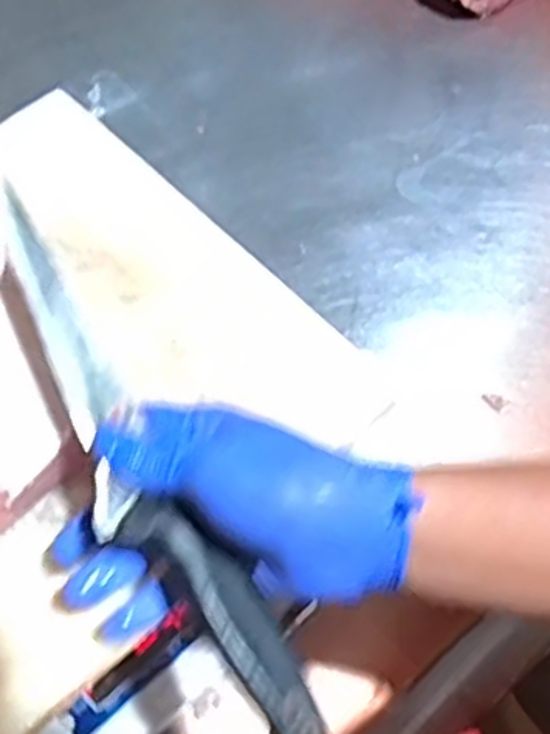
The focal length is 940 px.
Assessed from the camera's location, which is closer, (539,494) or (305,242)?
(539,494)

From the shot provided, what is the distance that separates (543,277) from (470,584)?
443 mm

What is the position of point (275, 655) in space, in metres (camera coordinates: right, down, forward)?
(0.000, 0.121, 0.397)

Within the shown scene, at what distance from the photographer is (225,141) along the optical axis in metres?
0.828

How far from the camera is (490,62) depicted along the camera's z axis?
87.8 cm

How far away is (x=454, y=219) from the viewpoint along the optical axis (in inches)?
31.23

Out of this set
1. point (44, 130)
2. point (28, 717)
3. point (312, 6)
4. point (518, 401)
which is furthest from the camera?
point (312, 6)

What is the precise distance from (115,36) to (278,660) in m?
0.690

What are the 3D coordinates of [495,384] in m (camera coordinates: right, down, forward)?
(0.168, 0.014, 0.719)

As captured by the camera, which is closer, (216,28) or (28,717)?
(28,717)

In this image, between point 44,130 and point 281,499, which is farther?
point 44,130

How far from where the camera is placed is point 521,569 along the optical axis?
1.219 ft

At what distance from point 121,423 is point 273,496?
0.293 feet

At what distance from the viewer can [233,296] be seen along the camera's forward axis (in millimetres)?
535

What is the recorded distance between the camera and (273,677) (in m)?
0.394

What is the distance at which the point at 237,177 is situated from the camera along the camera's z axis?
31.93 inches

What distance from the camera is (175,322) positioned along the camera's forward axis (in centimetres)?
53.4

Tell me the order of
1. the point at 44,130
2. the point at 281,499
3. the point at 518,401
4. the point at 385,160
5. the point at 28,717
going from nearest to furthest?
1. the point at 281,499
2. the point at 28,717
3. the point at 44,130
4. the point at 518,401
5. the point at 385,160

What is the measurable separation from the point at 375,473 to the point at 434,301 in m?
0.400

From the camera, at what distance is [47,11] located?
36.41 inches

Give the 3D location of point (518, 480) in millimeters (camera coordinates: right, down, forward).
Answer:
(97, 46, 379)

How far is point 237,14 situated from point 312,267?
0.985ft

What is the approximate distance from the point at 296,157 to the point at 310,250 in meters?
0.097
